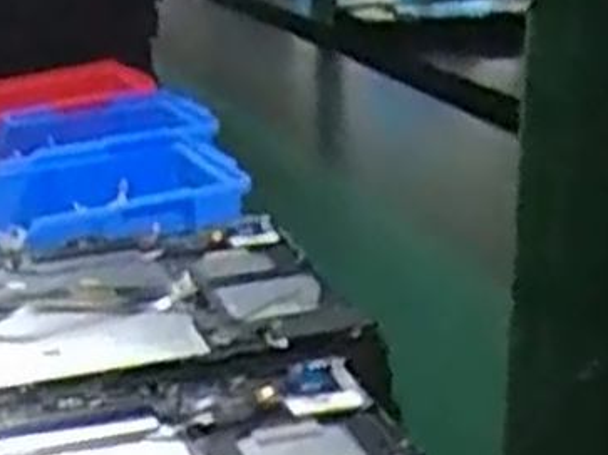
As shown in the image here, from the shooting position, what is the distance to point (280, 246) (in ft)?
1.933

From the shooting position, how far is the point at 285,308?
0.517m

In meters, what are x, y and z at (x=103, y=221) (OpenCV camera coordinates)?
(-0.098, -0.003, 0.617)

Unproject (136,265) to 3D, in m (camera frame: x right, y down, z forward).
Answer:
(-0.075, 0.017, 0.568)

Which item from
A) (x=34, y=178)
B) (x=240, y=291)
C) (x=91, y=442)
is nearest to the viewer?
(x=91, y=442)

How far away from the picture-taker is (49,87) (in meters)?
0.877

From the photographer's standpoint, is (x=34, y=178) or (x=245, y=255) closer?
(x=245, y=255)

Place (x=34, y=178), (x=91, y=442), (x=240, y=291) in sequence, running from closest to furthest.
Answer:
(x=91, y=442)
(x=240, y=291)
(x=34, y=178)

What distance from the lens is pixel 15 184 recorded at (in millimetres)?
705

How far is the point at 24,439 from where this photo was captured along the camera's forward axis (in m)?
0.370

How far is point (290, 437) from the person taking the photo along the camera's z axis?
373 millimetres

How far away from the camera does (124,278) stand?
0.562 meters

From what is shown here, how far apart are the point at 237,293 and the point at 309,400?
143 mm

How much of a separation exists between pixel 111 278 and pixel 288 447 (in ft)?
0.703

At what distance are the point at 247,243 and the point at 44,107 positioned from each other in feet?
1.041

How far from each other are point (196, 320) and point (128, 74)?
0.475 meters

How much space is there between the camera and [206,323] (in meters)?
0.497

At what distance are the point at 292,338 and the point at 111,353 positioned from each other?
0.069m

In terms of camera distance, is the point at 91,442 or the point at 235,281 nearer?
the point at 91,442

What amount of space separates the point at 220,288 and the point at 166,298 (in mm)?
24

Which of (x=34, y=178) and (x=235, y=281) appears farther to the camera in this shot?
(x=34, y=178)

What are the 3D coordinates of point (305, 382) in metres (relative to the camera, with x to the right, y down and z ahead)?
(0.000, 0.049, 0.405)

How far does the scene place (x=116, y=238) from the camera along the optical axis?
0.592m
